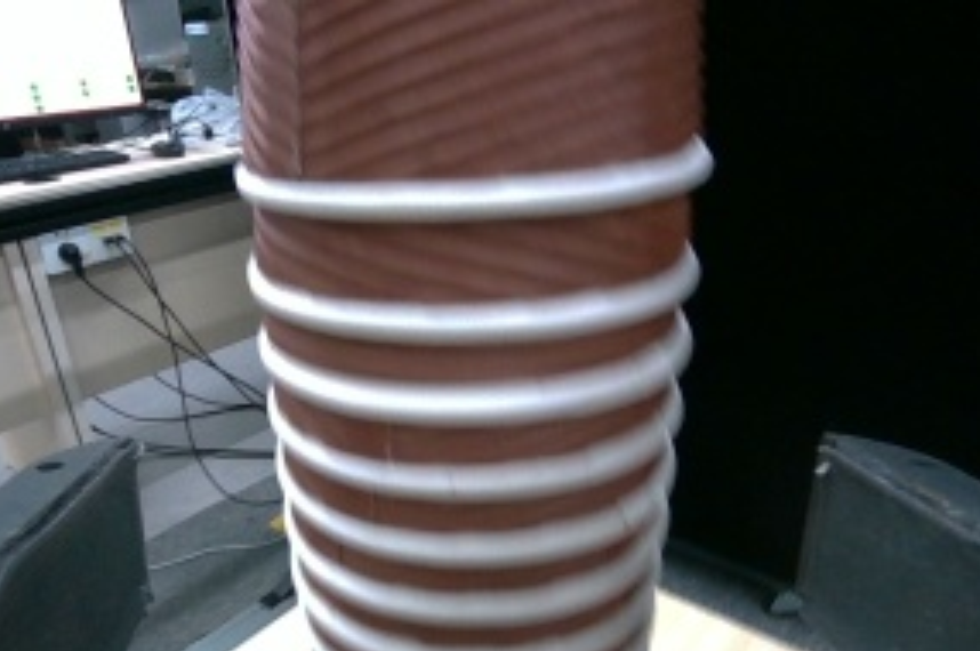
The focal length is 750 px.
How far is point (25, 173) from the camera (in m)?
1.436
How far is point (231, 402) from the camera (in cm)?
182.6
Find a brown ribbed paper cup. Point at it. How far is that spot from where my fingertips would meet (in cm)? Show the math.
Where the fingertips would meet: pixel (477, 461), depth: about 11.4 cm
Brown ribbed paper cup: pixel (478, 162), depth: about 10.7 cm
Ahead = object depth - fingertip depth = 10.7 - 11.4 = -0.7 cm
Right of the fingertips: about 0.0 cm
Down from the fingertips: about -4.3 cm
Total distance = sqrt(ahead^2 + right^2 + down^2) = sqrt((-0.7)^2 + 0.0^2 + (-4.3)^2) = 4.4 cm
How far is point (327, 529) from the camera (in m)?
0.139
